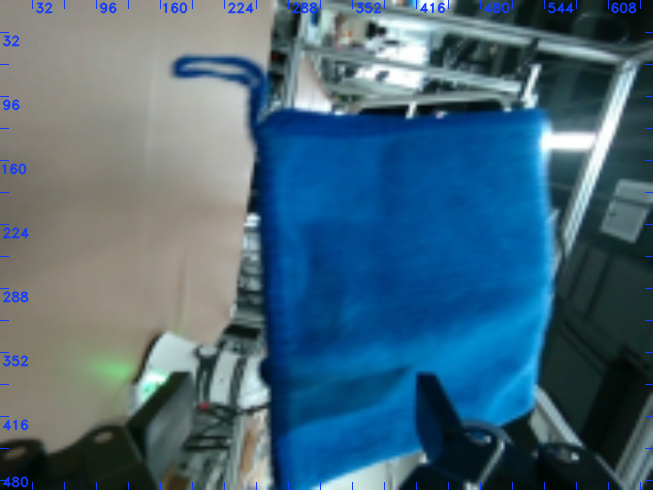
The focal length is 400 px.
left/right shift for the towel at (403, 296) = 1.5 inches right.
